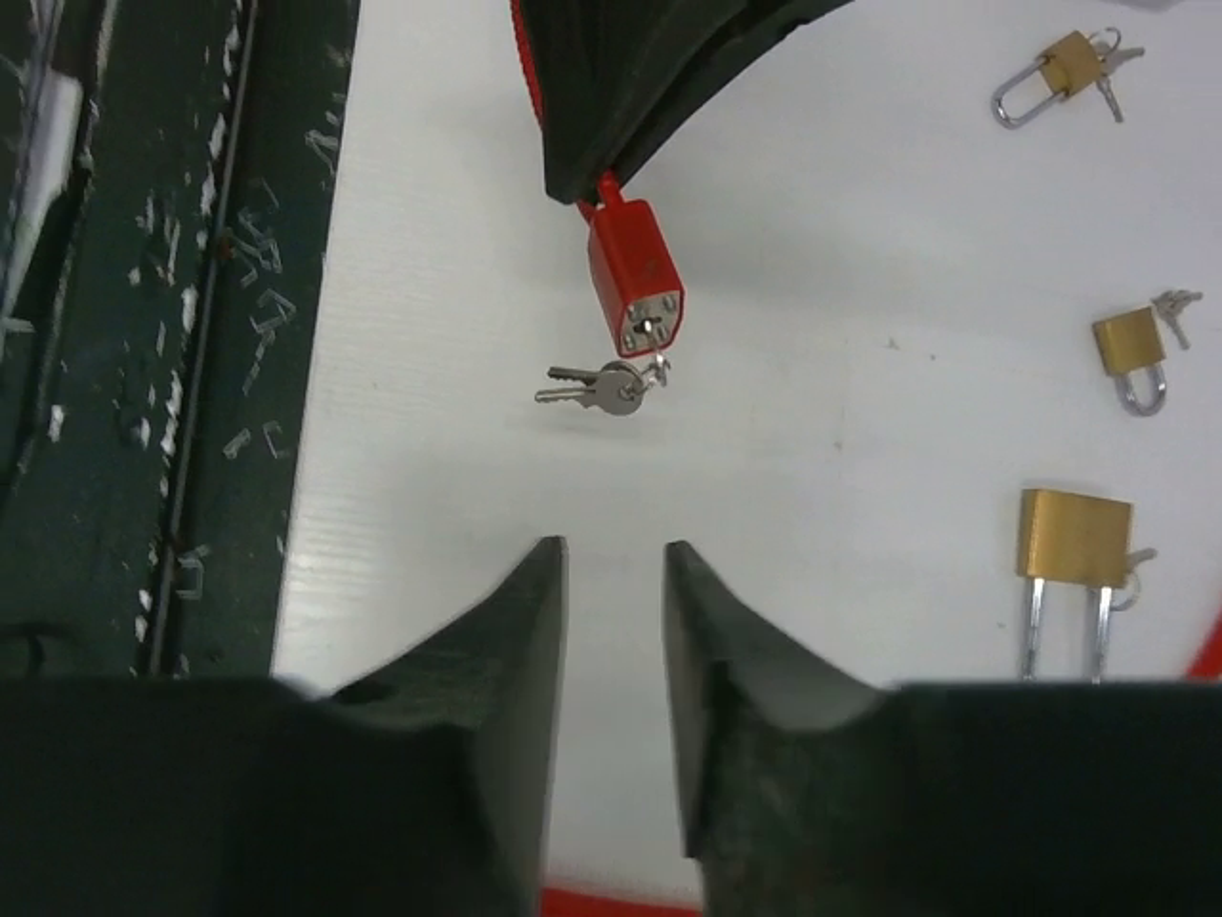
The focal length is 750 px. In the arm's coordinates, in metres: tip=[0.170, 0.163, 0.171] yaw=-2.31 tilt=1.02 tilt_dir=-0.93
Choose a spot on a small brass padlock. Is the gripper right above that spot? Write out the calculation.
Small brass padlock: at (1131, 342)
Where the gripper would land: (503, 559)
Error right in the image ≈ 0.337 m
Error up in the image ≈ 0.115 m
Image right, in the arm's axes = (cos(yaw), sin(yaw)) = (cos(-2.31), sin(-2.31)) = (-0.674, -0.739)
Image up, in the arm's axes = (-sin(yaw), cos(yaw)) = (0.739, -0.674)
Move = error right × image right + error up × image up = 0.337 × (-0.674, -0.739) + 0.115 × (0.739, -0.674) = (-0.142, -0.327) m
Goal = tip + move = (0.170, 0.163) + (-0.142, -0.327) = (0.028, -0.164) m
Distance to move = √((-0.142)² + (-0.327)²) = 0.357 m
Lined up (within 0.02 m)? 0.357 ≥ 0.02, so no
